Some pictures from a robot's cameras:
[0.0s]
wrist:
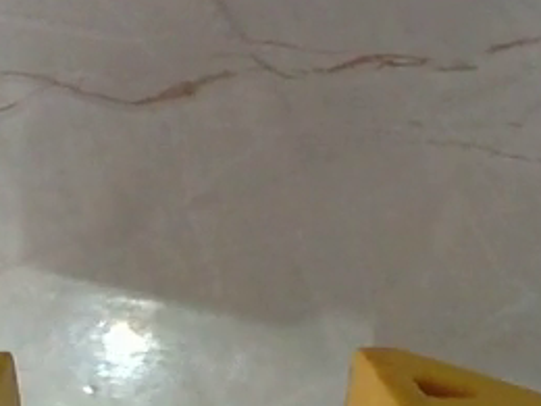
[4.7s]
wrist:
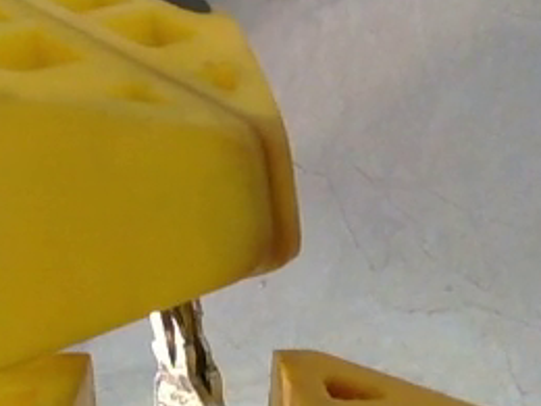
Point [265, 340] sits 0.392 m from the camera.
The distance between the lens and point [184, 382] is 0.095 m.
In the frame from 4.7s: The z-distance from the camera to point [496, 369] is 0.315 m.
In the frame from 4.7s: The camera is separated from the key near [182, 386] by 0.096 m.
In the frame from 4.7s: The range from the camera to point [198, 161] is 0.078 m.
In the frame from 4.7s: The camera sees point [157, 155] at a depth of 0.077 m.
